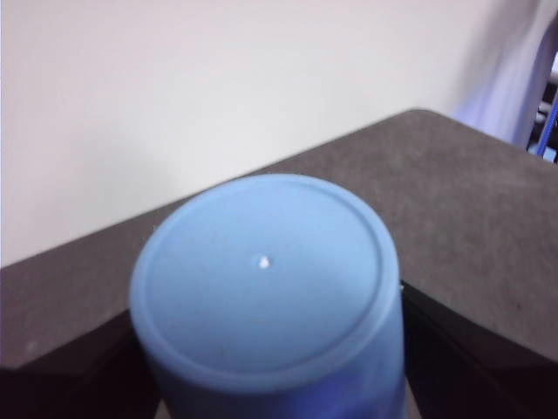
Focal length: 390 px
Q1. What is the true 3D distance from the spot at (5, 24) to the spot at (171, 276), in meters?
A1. 0.584

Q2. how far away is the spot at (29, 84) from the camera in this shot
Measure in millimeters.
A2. 548

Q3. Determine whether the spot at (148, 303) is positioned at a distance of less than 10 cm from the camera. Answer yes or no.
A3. Yes.

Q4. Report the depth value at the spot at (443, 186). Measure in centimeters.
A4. 80.0

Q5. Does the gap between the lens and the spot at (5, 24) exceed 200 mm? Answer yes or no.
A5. Yes.

